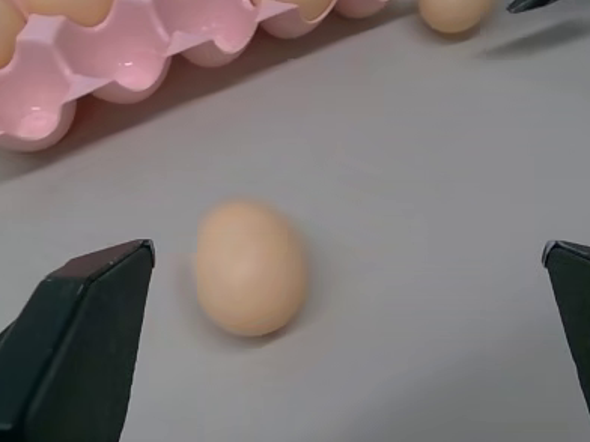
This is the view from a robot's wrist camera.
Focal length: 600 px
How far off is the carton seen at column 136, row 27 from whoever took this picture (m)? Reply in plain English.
From the viewpoint of this photo, the carton seen at column 136, row 27 is 0.269 m away.
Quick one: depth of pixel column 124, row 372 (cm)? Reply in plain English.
Pixel column 124, row 372 sits 8.6 cm from the camera.
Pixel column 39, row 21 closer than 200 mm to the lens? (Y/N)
N.
